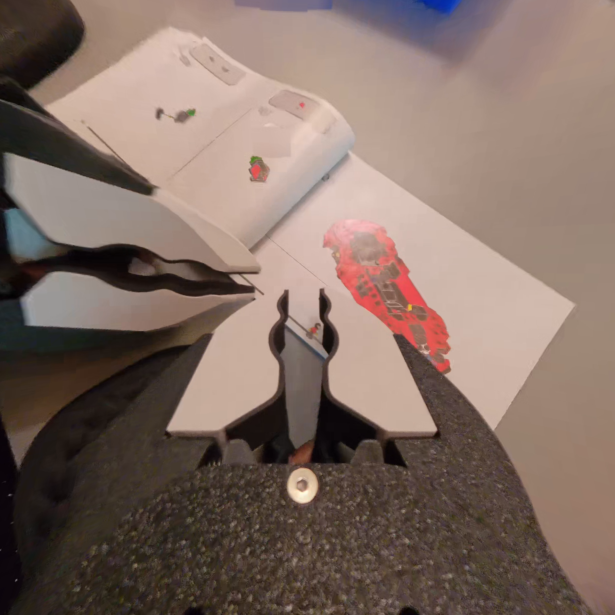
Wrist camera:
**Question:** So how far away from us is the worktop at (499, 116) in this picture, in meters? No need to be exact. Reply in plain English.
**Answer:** In this image, the depth of the worktop at (499, 116) is roughly 0.20 m.

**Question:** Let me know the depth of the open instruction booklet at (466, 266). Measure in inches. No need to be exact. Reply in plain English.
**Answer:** The open instruction booklet at (466, 266) sits 7 in from the camera.

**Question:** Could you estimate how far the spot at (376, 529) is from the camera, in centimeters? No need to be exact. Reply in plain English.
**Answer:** The spot at (376, 529) lies at roughly 4 cm from the camera.

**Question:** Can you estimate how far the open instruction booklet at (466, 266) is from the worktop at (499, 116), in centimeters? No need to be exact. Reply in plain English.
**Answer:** Measured point to point, the worktop at (499, 116) and the open instruction booklet at (466, 266) are 13 cm apart.

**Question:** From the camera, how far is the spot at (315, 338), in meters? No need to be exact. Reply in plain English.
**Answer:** The depth of the spot at (315, 338) is 0.16 m.

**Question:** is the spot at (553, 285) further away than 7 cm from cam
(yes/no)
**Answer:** Yes.

